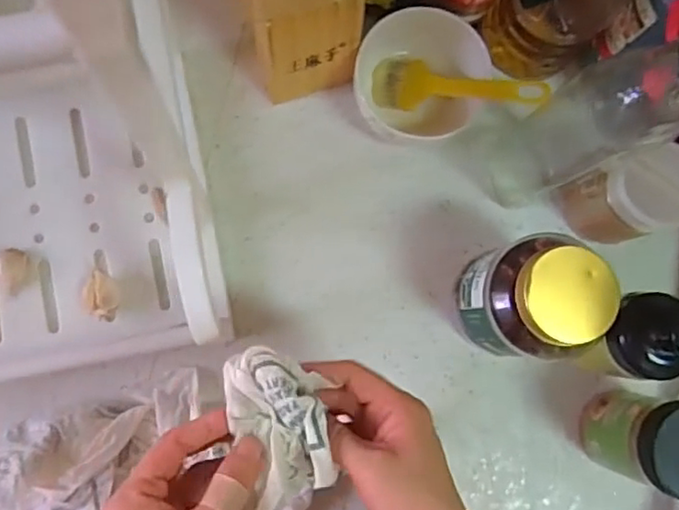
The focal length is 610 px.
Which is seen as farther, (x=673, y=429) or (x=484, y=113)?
(x=484, y=113)

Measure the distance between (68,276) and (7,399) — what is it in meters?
0.10

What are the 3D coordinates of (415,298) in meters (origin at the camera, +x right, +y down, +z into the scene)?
(0.062, 0.035, 0.501)

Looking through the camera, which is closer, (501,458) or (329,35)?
(329,35)

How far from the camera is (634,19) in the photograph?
0.45 m

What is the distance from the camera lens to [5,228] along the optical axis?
18.60 inches

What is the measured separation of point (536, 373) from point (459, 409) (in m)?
0.07

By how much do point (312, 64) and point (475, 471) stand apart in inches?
13.57

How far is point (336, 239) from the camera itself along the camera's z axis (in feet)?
1.65

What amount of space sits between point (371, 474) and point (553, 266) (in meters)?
0.19

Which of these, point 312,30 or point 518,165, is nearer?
point 312,30

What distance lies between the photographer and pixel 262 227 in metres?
0.50

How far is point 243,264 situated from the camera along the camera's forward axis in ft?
1.62

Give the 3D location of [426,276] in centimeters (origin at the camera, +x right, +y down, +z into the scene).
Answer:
(7.2, 1.7, 50.5)

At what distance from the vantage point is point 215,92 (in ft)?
1.67

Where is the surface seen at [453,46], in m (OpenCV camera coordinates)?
(0.091, -0.167, 0.491)

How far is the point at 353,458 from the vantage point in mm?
330

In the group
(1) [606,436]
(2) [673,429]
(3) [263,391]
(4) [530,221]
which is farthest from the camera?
(4) [530,221]

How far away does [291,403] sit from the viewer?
0.33m

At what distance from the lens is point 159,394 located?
1.538 ft

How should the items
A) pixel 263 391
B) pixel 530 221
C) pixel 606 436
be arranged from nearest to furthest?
pixel 263 391 < pixel 606 436 < pixel 530 221

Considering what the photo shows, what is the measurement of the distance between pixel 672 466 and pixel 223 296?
0.33 metres

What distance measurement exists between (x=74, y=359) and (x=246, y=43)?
0.29 metres
